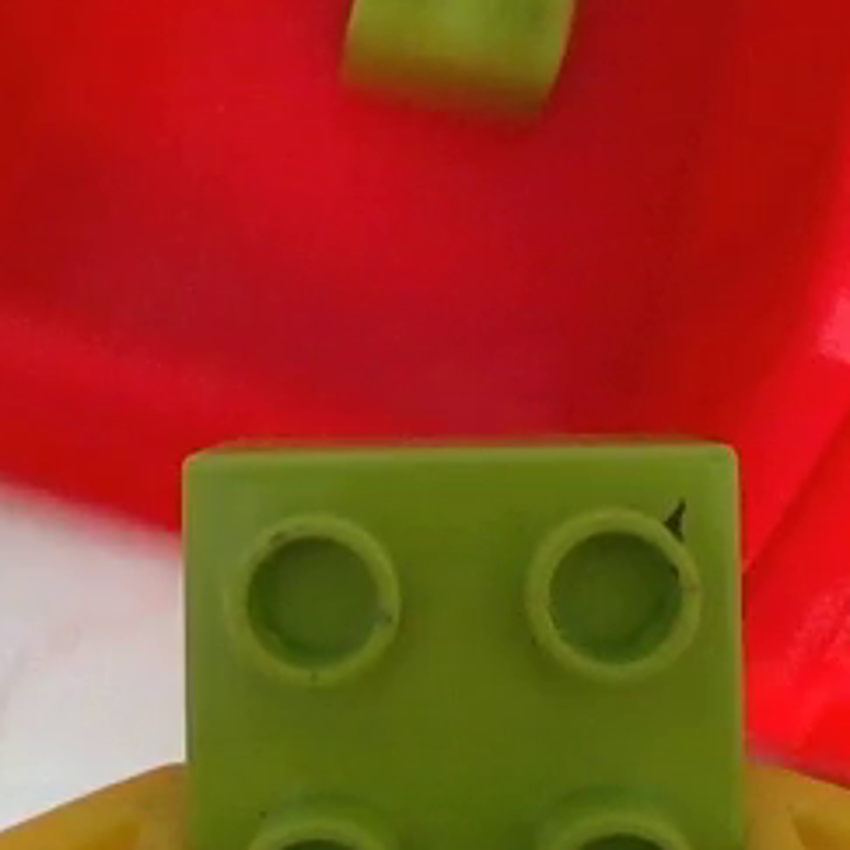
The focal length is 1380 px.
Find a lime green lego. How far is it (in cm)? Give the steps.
Pixel: (466, 652)
Edge pixels: (188, 815), (745, 808)
Size in pixels = √((745 − 188)² + (815 − 808)²) = 557 px
Physical size ≈ 3.0 cm
Depth = focal length × physical size ÷ size in pixels = 1380 × 3.0 ÷ 557 = 7.4 cm
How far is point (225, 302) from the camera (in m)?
0.205
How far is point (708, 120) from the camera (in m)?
0.219
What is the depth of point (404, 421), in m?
0.202
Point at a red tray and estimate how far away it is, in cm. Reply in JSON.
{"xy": [78, 229], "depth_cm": 20.3}
